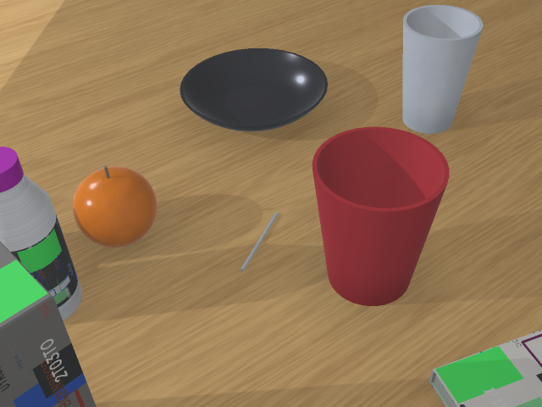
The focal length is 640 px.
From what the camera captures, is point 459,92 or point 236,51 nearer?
point 459,92

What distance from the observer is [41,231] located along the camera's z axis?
1.343 feet

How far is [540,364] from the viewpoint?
0.405 m

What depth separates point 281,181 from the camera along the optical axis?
0.569m

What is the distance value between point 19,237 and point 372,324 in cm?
24.0

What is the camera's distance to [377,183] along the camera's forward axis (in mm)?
470

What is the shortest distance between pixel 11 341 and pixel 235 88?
0.457 meters

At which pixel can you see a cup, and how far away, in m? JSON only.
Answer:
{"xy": [436, 64], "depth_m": 0.558}

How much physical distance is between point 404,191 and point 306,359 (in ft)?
0.453

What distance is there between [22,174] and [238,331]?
6.94 inches

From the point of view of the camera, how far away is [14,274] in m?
0.279

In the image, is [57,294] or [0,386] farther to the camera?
[57,294]

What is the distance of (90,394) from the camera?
12.51 inches

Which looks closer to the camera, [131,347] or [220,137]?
[131,347]

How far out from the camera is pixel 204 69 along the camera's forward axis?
2.212ft

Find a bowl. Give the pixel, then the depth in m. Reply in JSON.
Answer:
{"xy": [253, 89], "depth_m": 0.677}

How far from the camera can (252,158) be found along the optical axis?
596 millimetres

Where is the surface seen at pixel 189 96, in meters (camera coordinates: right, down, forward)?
(-0.081, -0.106, 0.640)

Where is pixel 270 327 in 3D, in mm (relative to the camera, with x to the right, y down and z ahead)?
(0, 87, 450)
